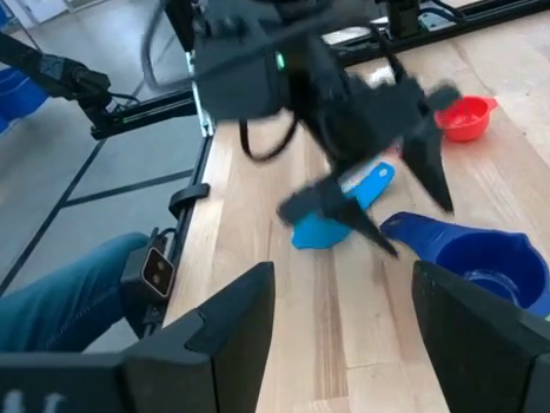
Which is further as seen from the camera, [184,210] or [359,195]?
[184,210]

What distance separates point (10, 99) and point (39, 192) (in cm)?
90.5

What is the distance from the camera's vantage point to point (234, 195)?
1.670 ft

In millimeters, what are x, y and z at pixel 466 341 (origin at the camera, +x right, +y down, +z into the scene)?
(38, 27, 73)

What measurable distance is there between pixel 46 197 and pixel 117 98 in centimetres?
210.0

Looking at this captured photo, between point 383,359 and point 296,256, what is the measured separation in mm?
140

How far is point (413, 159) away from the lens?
0.32m

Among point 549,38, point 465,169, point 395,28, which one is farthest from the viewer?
point 395,28

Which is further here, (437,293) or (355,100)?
(355,100)

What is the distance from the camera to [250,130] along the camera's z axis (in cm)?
61.5

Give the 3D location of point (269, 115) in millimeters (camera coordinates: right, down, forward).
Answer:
(-3, -57, 239)

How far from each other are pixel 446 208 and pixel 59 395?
329 millimetres

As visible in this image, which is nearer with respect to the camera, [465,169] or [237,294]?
[237,294]

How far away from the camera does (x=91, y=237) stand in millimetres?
2050

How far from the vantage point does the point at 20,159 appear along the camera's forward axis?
3190 millimetres

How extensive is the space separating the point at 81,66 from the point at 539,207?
76.5 centimetres

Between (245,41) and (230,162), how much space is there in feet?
1.13

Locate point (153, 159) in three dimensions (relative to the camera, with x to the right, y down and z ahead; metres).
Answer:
(-0.752, -0.290, 2.467)

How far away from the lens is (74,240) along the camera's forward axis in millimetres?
2095

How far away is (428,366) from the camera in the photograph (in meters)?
0.27

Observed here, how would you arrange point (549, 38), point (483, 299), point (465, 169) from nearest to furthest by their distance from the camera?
point (483, 299), point (465, 169), point (549, 38)

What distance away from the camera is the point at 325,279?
1.188ft

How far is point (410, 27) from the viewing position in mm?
628
